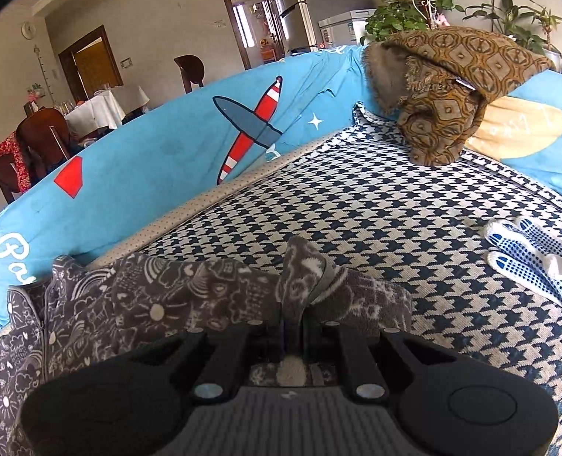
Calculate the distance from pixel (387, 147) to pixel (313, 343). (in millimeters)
415 mm
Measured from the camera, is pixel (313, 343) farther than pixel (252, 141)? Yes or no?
no
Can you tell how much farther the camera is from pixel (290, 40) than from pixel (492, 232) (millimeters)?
1773 mm
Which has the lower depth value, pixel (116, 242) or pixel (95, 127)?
pixel (116, 242)
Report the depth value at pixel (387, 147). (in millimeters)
424 mm
